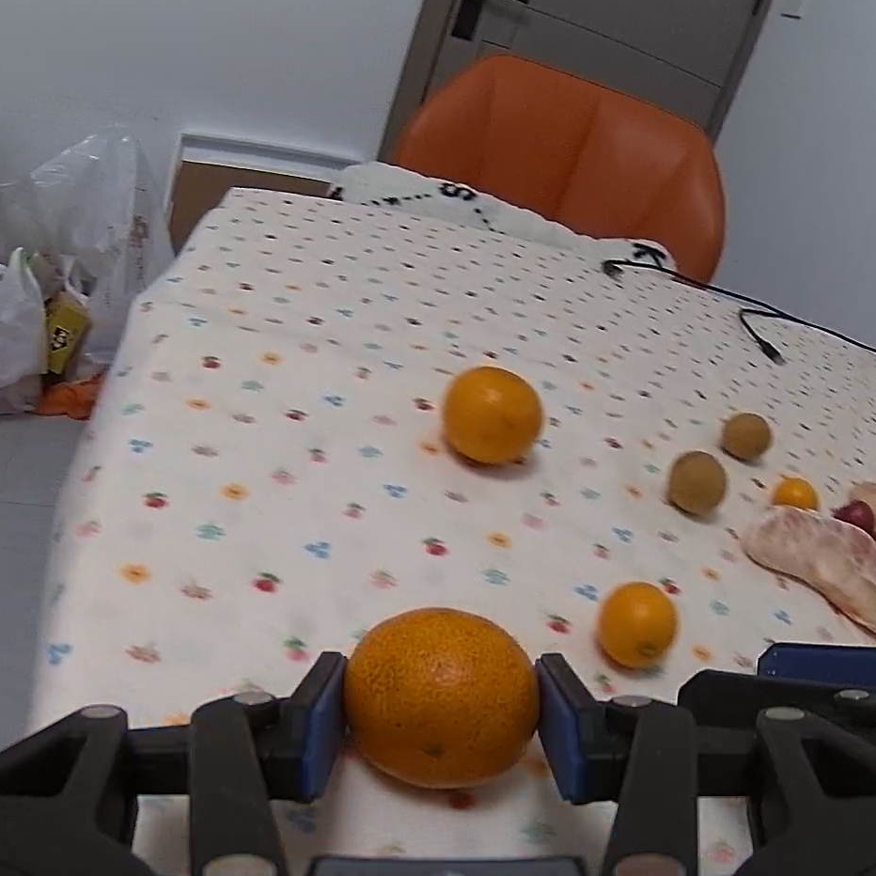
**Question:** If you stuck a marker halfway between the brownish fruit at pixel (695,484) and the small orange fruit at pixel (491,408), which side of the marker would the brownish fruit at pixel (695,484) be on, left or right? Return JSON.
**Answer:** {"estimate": "right"}

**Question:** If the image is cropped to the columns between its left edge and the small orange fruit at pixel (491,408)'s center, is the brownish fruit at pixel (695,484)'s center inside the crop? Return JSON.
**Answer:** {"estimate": "no"}

